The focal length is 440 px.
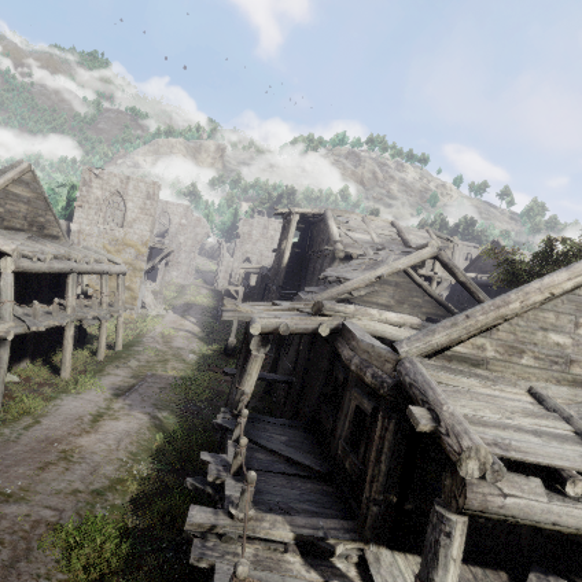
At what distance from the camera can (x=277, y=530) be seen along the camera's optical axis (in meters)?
7.25

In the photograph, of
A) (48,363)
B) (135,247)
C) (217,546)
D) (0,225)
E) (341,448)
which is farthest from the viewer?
(135,247)

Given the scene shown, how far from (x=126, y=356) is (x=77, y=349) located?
2995 millimetres

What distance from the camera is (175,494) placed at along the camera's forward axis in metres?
10.3

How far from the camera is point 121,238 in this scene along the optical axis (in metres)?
33.9

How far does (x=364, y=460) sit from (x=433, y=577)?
9.02 ft

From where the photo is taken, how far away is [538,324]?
27.2ft

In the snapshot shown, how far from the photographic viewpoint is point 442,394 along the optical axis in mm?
6603

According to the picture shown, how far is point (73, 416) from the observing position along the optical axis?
46.7 feet

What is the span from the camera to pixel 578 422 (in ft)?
22.9

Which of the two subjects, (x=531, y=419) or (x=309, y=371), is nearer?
(x=531, y=419)

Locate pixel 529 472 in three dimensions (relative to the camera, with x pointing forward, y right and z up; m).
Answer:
(8.11, 4.07, -3.14)

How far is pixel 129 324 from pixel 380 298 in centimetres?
1964

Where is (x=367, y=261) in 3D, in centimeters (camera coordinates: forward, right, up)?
(2026, 335, 135)

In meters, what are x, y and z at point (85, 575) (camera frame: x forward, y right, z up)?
(7.76, -3.74, -5.16)

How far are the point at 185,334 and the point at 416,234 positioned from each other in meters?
18.1

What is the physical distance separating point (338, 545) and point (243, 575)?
2.54 metres

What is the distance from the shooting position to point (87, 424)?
45.6 ft

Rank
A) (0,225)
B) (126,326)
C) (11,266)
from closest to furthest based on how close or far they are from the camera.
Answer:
(11,266), (0,225), (126,326)

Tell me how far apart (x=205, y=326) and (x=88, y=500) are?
2803 cm

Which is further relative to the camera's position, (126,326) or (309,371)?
(126,326)

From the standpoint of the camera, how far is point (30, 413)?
548 inches
